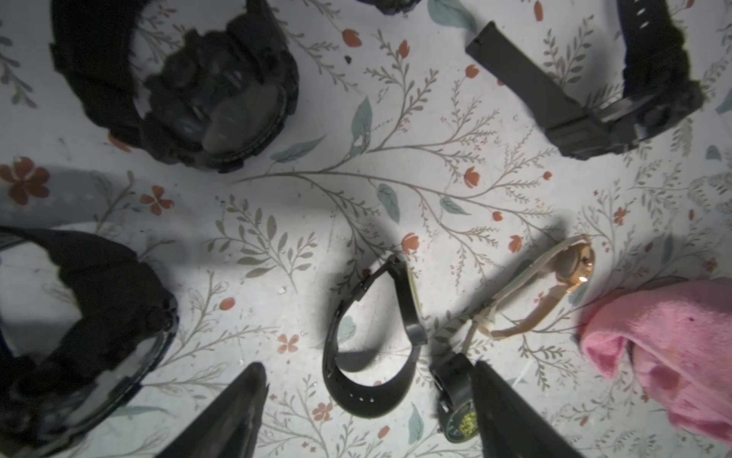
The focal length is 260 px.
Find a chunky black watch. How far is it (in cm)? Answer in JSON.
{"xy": [364, 401], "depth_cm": 14.2}
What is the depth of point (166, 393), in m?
0.13
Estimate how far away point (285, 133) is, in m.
0.13
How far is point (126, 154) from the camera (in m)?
0.11
